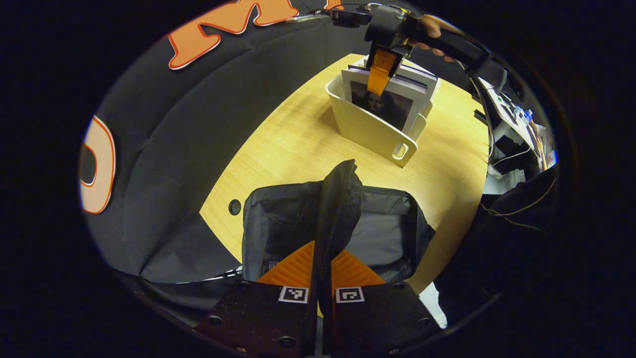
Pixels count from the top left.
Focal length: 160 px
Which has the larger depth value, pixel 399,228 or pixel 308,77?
pixel 308,77

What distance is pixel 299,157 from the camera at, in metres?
0.449 metres

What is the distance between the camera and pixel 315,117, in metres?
0.476 metres

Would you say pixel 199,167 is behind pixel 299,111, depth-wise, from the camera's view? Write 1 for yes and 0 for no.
0

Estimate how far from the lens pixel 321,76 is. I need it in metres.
0.522 metres

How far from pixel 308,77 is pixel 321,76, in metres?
0.056 metres

